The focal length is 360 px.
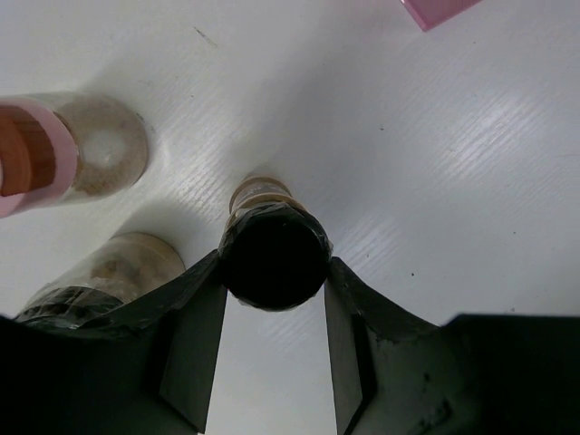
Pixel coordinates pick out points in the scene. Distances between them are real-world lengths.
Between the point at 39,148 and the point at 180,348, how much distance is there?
9.9cm

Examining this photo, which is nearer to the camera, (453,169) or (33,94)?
(33,94)

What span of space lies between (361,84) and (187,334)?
193 mm

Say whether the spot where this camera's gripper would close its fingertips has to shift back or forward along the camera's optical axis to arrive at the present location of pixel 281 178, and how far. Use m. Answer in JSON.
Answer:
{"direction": "forward", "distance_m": 0.088}

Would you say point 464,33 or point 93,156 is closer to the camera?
point 93,156

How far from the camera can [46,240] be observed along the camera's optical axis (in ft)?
0.78

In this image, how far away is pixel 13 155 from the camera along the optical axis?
0.408 feet

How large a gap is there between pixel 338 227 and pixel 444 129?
96 millimetres

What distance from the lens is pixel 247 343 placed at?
0.27 m

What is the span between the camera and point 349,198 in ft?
0.80

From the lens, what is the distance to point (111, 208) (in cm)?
23.5

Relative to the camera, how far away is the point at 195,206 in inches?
9.39

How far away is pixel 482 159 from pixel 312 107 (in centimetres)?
12.4

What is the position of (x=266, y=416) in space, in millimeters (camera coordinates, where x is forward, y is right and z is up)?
(285, -19, -158)

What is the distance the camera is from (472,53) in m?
0.23

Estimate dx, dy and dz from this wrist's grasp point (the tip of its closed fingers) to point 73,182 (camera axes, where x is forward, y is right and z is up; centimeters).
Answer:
(0.7, -9.0, 3.4)

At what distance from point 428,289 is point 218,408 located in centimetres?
18.8

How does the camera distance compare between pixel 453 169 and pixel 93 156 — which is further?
pixel 453 169

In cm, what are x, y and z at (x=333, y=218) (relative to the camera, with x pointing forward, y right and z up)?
(24.7, 3.0, 0.1)

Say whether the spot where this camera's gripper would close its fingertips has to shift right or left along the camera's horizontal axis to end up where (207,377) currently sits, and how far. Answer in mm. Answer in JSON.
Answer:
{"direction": "left", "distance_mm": 20}

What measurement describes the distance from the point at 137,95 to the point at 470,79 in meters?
0.21

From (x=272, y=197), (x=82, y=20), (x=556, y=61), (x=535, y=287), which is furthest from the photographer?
(x=535, y=287)

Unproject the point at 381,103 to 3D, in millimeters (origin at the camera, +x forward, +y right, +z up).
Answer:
(230, 60, 76)

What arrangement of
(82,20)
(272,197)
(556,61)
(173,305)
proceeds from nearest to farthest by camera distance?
(173,305) → (272,197) → (82,20) → (556,61)

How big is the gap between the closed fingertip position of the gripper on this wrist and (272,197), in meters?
0.03

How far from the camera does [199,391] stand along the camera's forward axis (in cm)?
10.4

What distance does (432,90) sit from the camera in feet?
0.75
